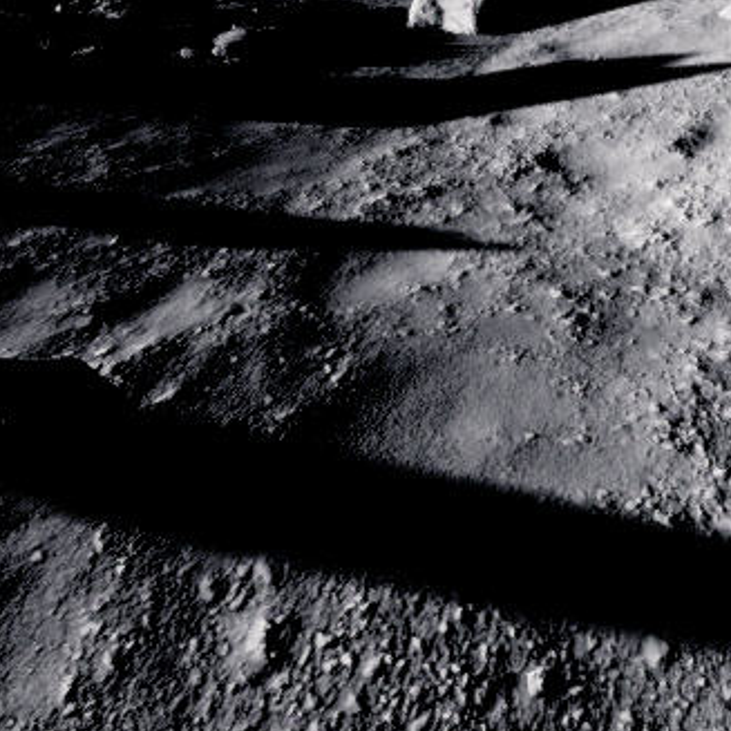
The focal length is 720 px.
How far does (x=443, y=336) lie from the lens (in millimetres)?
3648

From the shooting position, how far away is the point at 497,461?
286 cm

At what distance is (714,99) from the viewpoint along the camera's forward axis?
5.75 m

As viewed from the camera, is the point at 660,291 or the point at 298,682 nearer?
the point at 298,682

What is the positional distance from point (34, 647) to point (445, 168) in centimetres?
470

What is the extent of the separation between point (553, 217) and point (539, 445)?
2.32 meters

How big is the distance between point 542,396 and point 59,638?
208 cm

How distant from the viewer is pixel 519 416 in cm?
307

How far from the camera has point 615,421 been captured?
2.97 metres

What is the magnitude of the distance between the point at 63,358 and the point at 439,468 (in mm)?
1590

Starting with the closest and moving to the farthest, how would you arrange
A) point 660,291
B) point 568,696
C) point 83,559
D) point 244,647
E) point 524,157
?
point 568,696 < point 244,647 < point 83,559 < point 660,291 < point 524,157

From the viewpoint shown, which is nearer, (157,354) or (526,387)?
(526,387)

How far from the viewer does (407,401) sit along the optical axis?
10.6 feet

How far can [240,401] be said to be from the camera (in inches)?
133

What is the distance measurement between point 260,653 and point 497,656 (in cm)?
73

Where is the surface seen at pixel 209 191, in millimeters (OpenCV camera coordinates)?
(-1318, -1486, 6003)

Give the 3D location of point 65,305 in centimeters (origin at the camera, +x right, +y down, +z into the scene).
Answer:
(-186, -38, 445)

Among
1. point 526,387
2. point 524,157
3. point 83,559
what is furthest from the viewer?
point 524,157

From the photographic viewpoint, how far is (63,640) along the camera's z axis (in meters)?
2.40

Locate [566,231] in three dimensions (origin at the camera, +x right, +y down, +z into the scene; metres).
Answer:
(1.29, -0.86, 4.52)

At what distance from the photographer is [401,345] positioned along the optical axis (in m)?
3.62

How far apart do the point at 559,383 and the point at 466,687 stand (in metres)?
1.52

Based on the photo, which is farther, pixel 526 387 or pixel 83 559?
pixel 526 387
